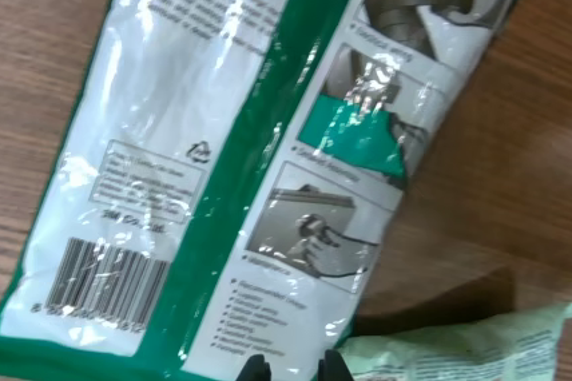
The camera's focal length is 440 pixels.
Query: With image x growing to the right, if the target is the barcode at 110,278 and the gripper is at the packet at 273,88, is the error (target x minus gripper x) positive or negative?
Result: negative
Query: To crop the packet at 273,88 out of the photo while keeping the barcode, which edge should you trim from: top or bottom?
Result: top
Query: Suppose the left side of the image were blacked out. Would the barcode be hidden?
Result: yes
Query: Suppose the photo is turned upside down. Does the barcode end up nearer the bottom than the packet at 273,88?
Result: no
